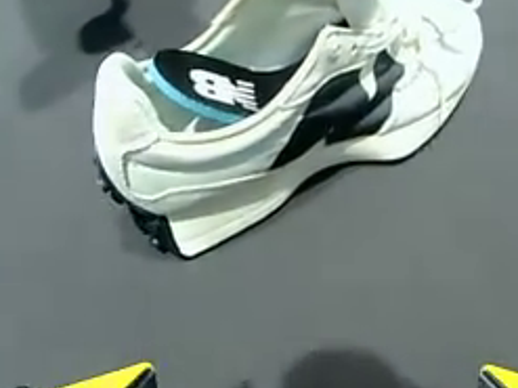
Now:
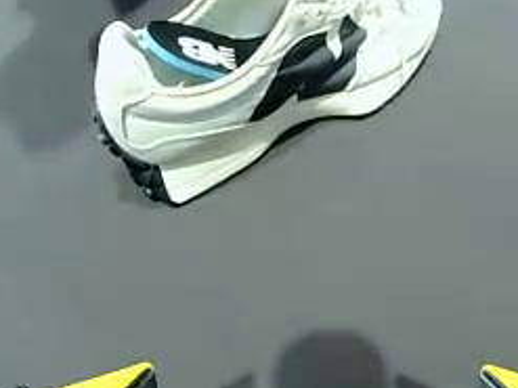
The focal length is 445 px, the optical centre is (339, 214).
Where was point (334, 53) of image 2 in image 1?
[368, 92]
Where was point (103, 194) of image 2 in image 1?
[106, 241]
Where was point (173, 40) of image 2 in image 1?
[183, 74]
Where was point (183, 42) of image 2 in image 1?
[196, 77]
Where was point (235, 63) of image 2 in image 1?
[256, 103]
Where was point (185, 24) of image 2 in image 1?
[199, 53]
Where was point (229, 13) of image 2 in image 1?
[250, 42]
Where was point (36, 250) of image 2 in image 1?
[35, 297]
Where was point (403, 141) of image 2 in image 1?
[440, 189]
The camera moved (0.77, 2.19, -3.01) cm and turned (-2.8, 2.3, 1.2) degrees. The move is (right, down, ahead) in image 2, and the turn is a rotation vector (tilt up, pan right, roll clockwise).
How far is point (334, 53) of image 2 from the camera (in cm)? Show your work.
Match in image 1: (368, 92)
Lens distortion: too large to triangulate
Depth ~ 28.0 cm
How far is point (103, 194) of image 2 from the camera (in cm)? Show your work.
Match in image 1: (106, 241)
Lens distortion: too large to triangulate
Depth ~ 29.2 cm
